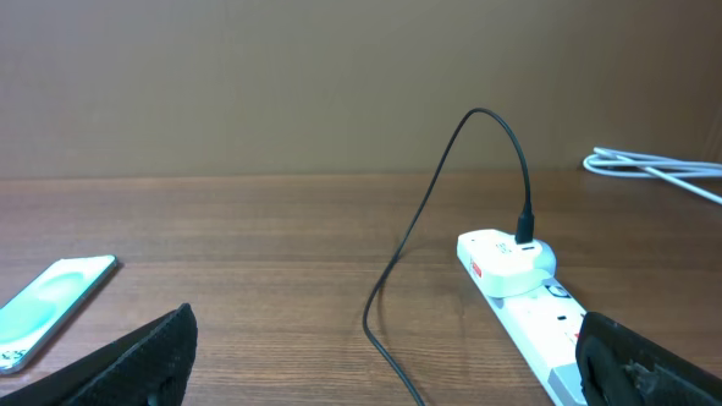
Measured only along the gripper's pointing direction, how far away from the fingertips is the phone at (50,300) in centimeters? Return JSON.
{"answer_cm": 21.8}
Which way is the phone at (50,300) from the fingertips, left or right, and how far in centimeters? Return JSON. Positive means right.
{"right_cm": -31.9}
